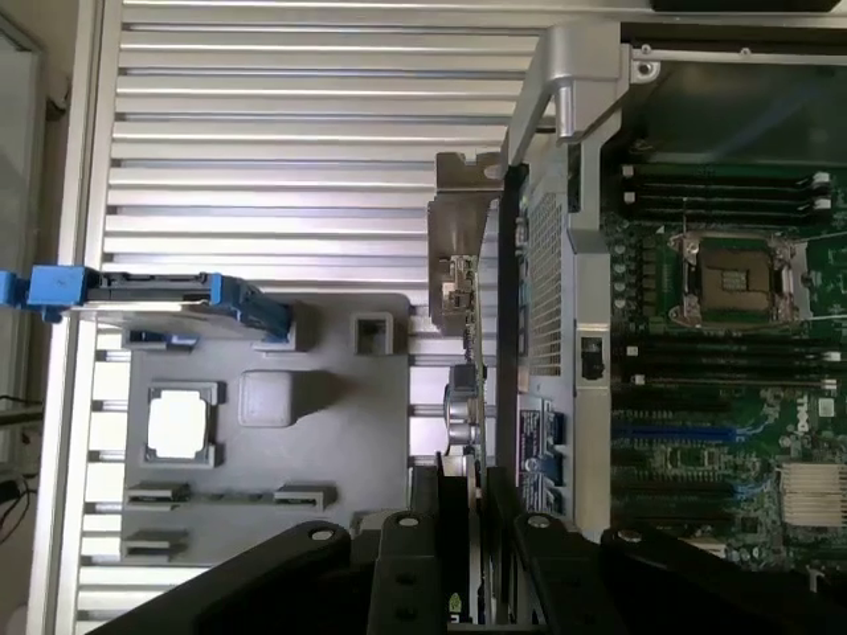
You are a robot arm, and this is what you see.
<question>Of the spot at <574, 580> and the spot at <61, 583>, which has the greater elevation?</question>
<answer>the spot at <574, 580></answer>
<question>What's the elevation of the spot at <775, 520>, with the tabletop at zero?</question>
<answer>roughly 0.9 inches</answer>
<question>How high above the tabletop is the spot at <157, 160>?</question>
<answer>roughly 0.0 inches</answer>
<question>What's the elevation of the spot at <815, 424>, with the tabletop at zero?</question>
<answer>roughly 0.9 inches</answer>
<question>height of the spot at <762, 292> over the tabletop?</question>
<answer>roughly 1.0 inches</answer>
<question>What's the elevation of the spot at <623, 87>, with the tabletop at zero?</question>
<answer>roughly 6.7 inches</answer>
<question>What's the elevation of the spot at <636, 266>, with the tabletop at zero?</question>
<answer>roughly 0.9 inches</answer>
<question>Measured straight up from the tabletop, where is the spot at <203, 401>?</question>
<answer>roughly 0.8 inches</answer>
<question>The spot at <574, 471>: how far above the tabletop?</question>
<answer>roughly 6.8 inches</answer>
